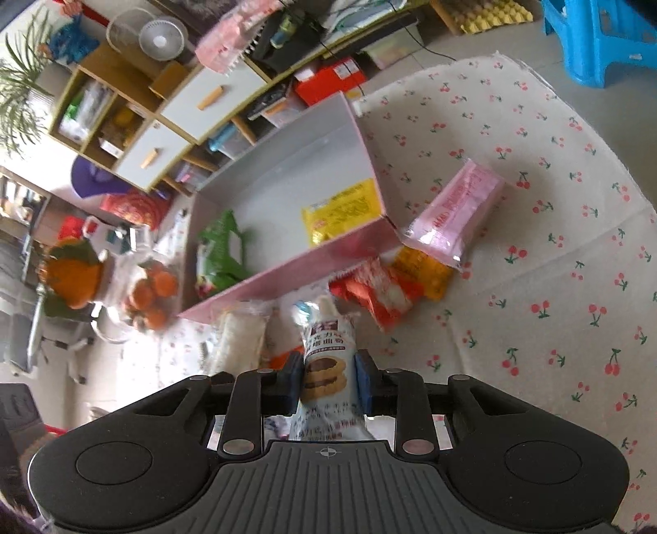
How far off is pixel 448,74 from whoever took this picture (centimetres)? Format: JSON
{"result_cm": 28}
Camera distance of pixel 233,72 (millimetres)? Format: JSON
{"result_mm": 782}
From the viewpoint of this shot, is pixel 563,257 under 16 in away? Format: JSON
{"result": true}
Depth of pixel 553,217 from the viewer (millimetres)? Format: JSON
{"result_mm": 180}
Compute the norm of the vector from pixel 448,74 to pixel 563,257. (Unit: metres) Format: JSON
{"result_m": 0.26}
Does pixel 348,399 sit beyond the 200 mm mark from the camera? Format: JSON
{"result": false}
